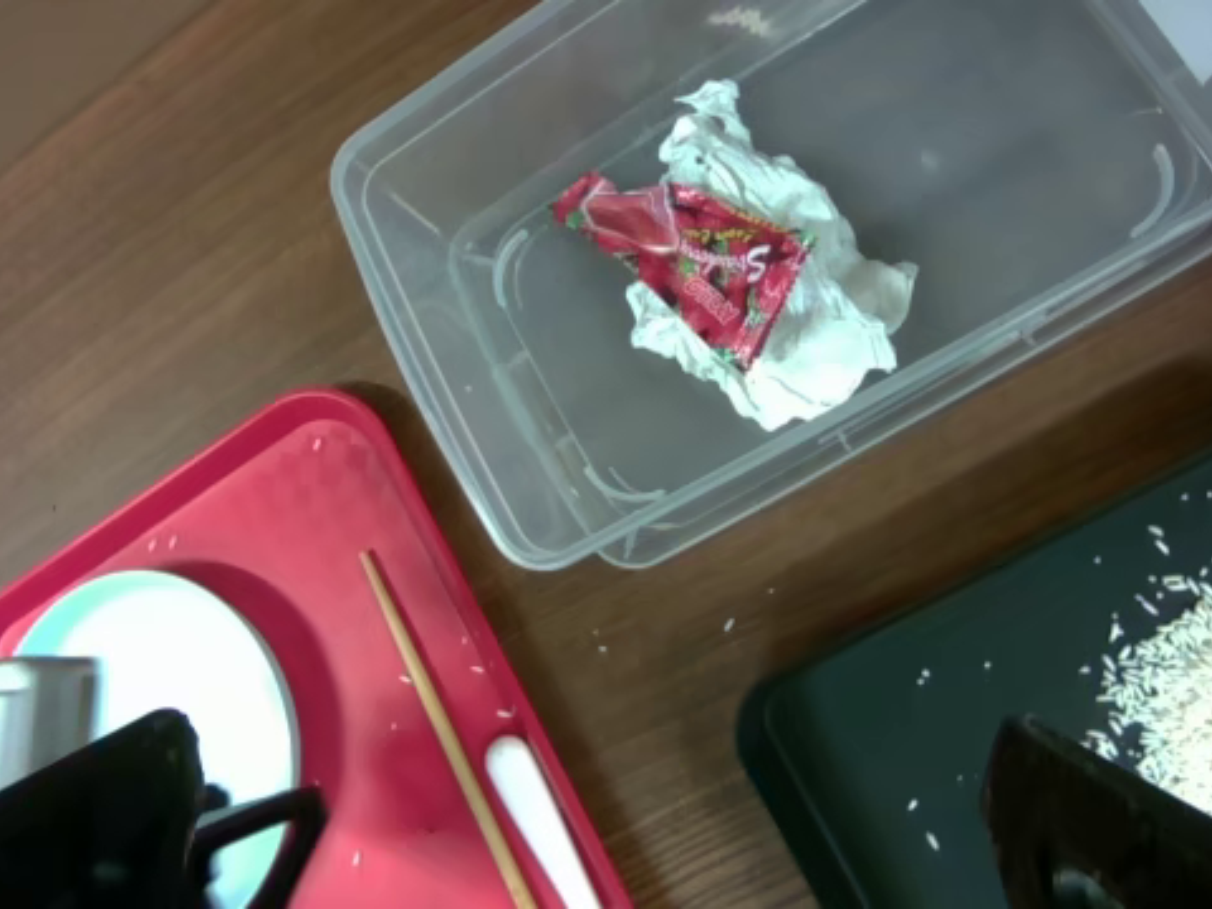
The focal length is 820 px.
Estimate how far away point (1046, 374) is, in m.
0.333
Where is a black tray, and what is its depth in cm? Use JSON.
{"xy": [927, 733], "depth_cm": 32.7}
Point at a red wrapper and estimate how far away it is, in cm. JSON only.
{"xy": [688, 253], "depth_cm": 33.8}
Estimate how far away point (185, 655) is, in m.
0.415
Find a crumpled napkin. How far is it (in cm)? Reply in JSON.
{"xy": [826, 342], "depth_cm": 31.6}
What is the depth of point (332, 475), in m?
0.409
